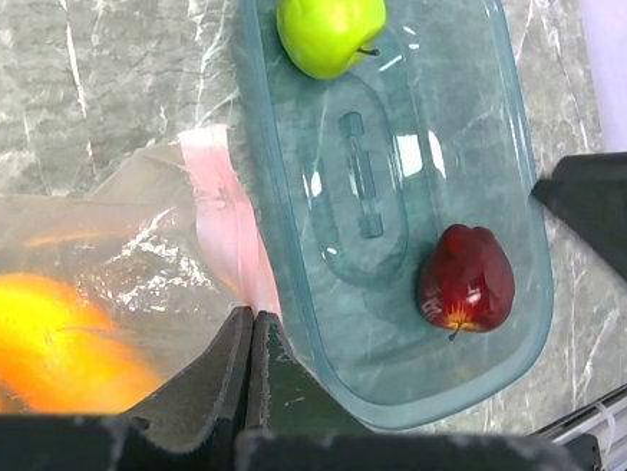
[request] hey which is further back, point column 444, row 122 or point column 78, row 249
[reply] point column 444, row 122
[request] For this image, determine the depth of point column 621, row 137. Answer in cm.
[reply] 72.3
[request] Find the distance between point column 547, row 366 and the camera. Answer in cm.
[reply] 59.0
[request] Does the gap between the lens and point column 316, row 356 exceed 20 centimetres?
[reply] Yes
